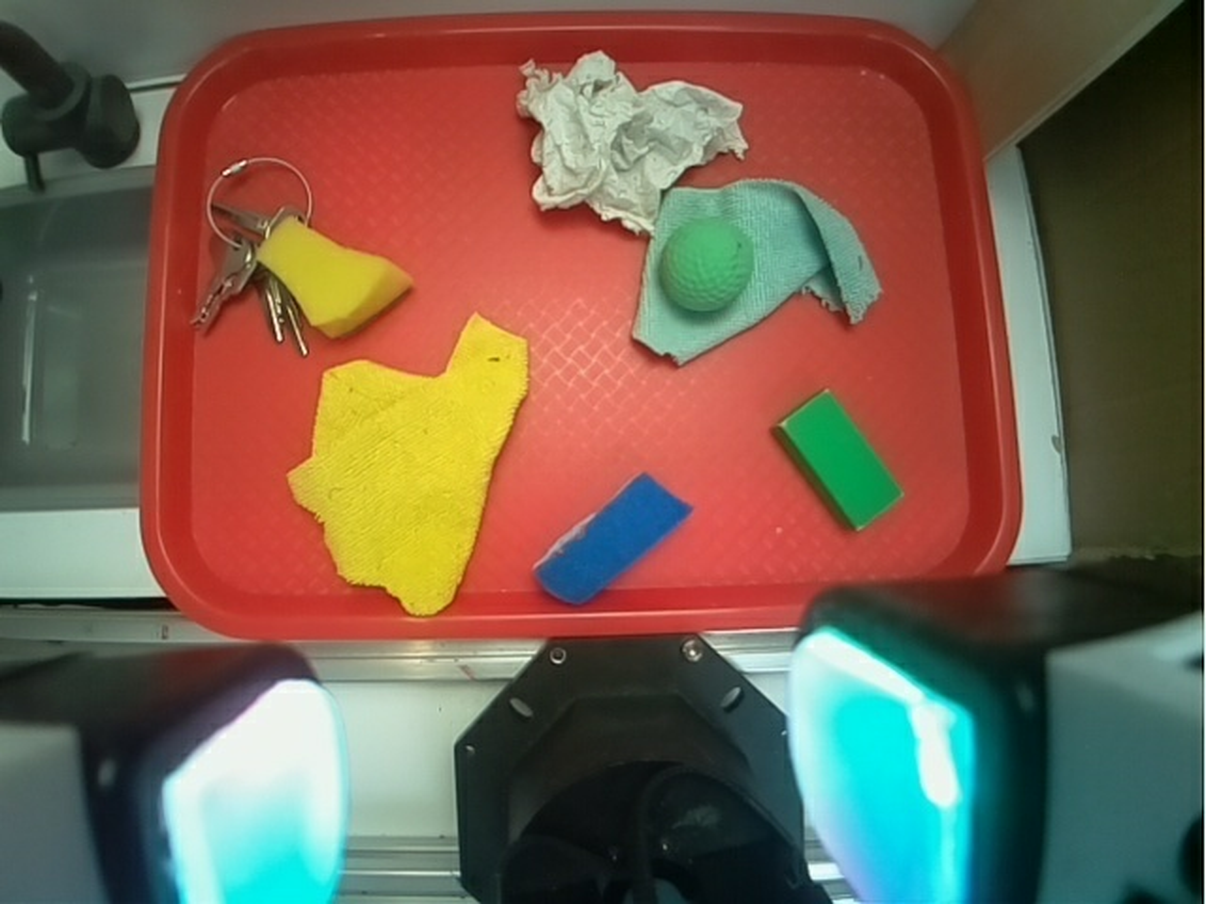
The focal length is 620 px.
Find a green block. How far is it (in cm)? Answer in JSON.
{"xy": [837, 460], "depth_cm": 28.1}
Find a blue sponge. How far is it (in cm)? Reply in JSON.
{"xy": [613, 535], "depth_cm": 27.9}
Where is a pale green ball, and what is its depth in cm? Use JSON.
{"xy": [703, 260], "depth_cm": 25.9}
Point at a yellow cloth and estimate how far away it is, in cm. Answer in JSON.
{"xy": [409, 452], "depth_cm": 28.4}
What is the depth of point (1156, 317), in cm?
24.3
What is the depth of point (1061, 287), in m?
0.29
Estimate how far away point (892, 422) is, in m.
0.29
